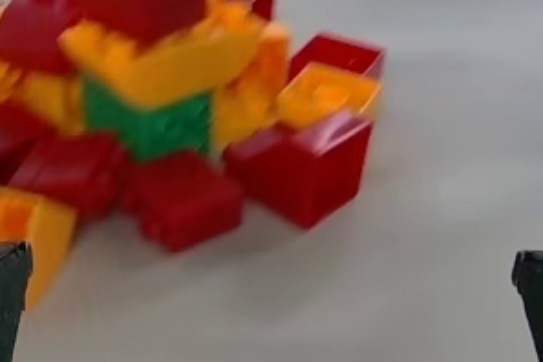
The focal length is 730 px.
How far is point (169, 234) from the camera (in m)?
0.226
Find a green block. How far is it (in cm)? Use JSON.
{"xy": [150, 123], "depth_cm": 23.9}
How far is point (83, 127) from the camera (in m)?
0.260
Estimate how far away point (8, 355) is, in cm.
9.4
